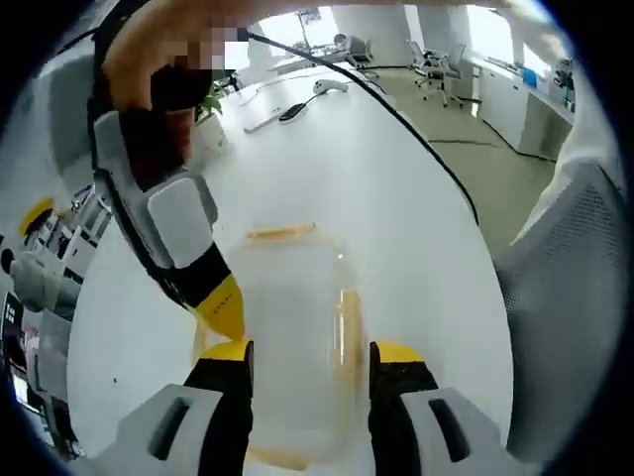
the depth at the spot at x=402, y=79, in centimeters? Close to 286.1 cm.
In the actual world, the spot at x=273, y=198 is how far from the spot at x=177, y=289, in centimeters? That's roughly 26.0 cm.
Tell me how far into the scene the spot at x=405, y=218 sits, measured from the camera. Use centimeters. About 23.8 cm.
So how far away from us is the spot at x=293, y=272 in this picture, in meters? That's 0.237 m.
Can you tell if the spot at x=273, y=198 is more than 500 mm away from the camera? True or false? False.
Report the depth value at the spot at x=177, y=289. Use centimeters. It's roughly 7.9 cm from the lens.
